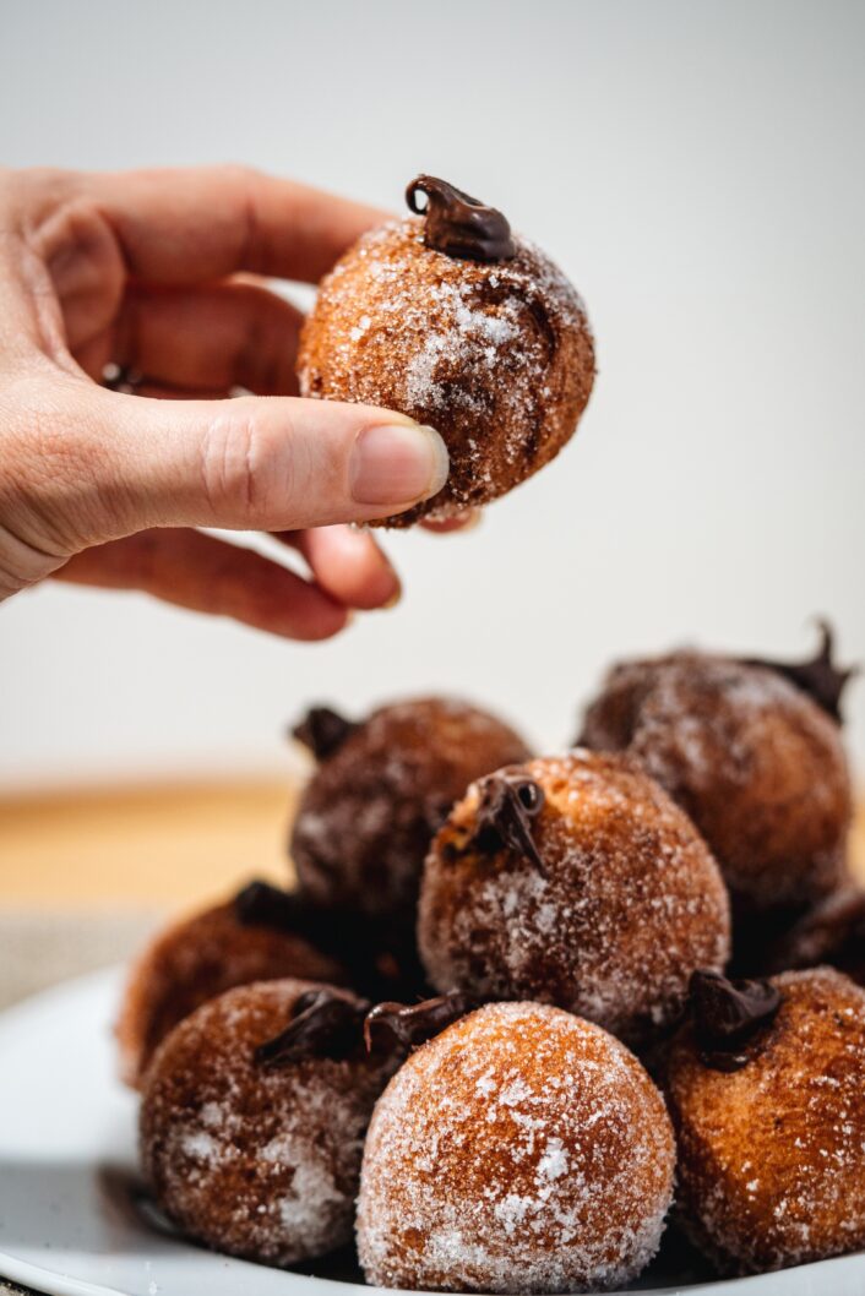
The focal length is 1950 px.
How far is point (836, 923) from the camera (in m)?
0.369
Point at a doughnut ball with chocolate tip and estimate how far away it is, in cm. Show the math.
Location: (453, 341)
Edges: (374, 229), (542, 466)
Apparent size = sqrt((542 - 374)**2 + (466 - 229)**2) = 291 px
True size ~ 4.6 cm
Distance = focal length * true size / apparent size = 1950 * 4.6 / 291 = 30.8 cm
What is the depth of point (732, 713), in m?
0.372
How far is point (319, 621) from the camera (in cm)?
43.2
